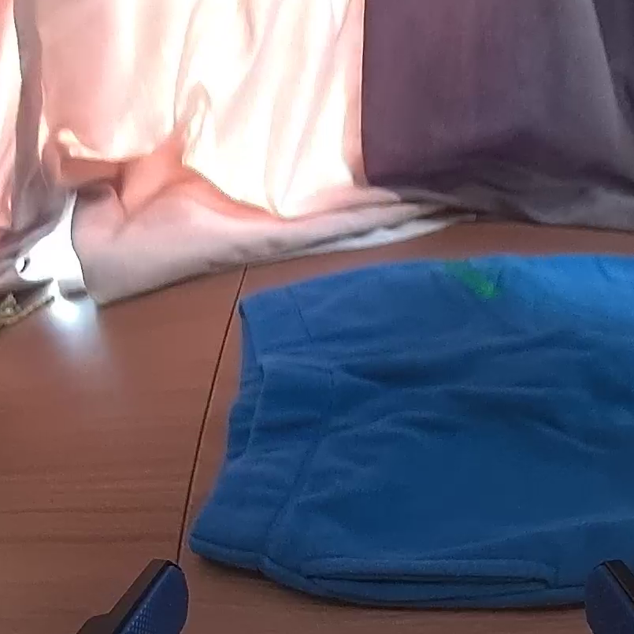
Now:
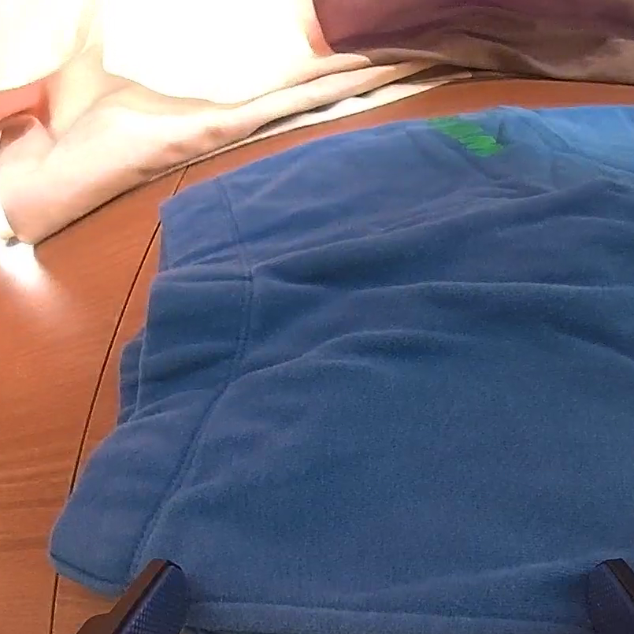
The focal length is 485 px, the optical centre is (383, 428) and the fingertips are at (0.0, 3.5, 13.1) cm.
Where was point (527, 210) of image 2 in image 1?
[514, 345]
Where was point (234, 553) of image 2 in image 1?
[341, 532]
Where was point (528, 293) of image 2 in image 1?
[511, 394]
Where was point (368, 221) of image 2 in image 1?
[405, 341]
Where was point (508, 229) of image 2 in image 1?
[501, 356]
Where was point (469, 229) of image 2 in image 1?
[476, 355]
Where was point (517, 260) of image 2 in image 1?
[505, 374]
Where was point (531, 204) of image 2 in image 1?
[518, 341]
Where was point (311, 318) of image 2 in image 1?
[373, 402]
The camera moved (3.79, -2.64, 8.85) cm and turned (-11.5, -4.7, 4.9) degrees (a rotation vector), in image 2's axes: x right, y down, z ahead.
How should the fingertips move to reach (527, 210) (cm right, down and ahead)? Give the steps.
Same point in image 1: (514, 345)
Lens distortion: too large to triangulate
Depth ≈ 16.3 cm
Right of the camera ≈ 5.4 cm
Down from the camera ≈ -8.2 cm
From the fingertips = (right, down, depth) - fingertips = (5.4, -8.2, 16.3) - (0.0, 3.5, 13.1) = (5.4, -11.7, 3.2) cm
If I closed now, would that point be between the fingertips? no
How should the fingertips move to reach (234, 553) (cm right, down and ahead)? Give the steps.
Same point in image 1: (341, 532)
Lens distortion: small
Corrected for the turn = (341, 532) rotated by (11.5, 4.7, -4.9) degrees = (386, 434)
Parallax in x = 386 - 234 = 152 px
Pixels from centre = 386 - 383 = 3 px
Depth = (focal length × move right - pixels from centre × move ahead) / parallax = (485 × 3.79 - 3 × 8.85) / 152 = (1838.15 - 26.55) / 152 = 1811.6 / 152 = 11.9 cm
Right of the camera ≈ -3.9 cm
Down from the camera ≈ 3.2 cm
From the fingertips = (right, down, depth) - fingertips = (-3.9, 3.2, 11.9) - (0.0, 3.5, 13.1) = (-3.9, -0.3, -1.2) cm
If I closed now, would that point be between the fingertips? maybe
